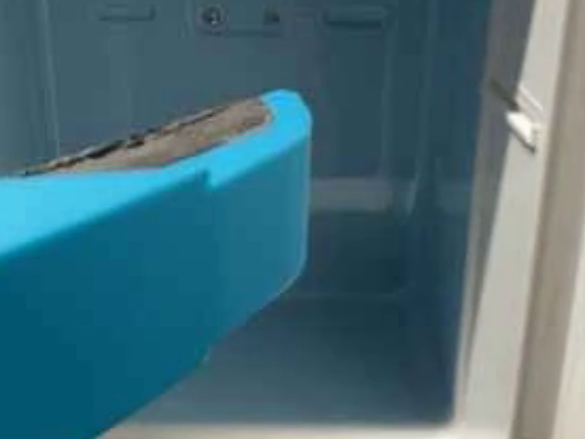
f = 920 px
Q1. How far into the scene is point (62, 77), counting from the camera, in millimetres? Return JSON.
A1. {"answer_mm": 488}

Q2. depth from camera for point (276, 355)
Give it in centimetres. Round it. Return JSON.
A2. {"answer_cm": 50}

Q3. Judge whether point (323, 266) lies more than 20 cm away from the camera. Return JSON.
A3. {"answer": true}

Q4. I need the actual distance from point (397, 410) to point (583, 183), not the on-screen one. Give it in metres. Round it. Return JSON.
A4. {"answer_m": 0.20}

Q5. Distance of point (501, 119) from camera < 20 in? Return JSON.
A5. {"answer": true}

